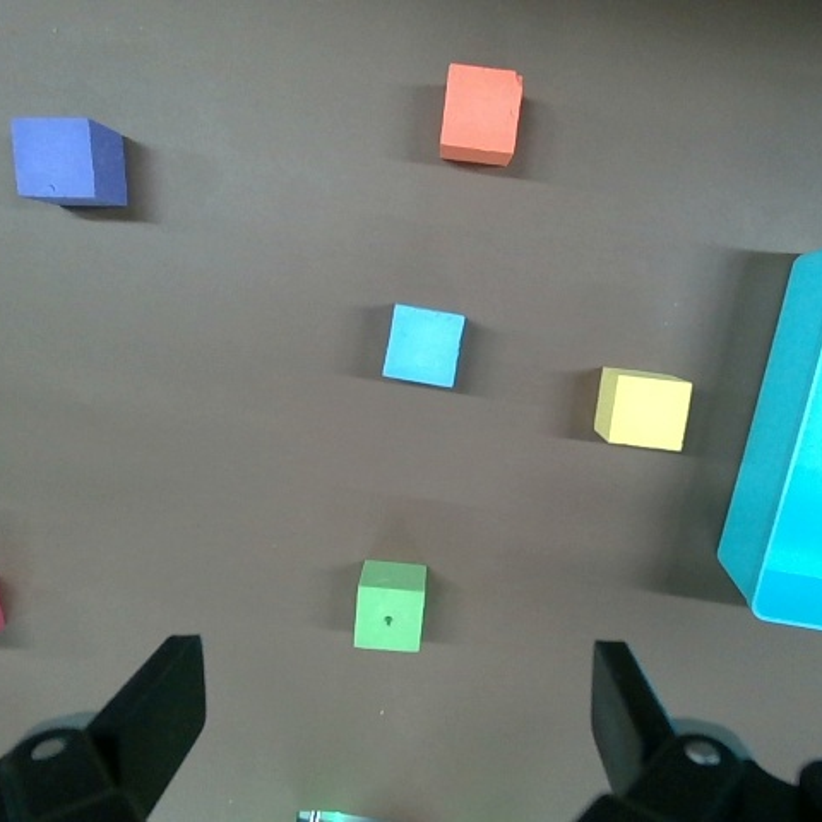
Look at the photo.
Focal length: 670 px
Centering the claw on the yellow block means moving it 0.180 m right and 0.019 m up.
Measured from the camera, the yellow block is 0.560 m away.
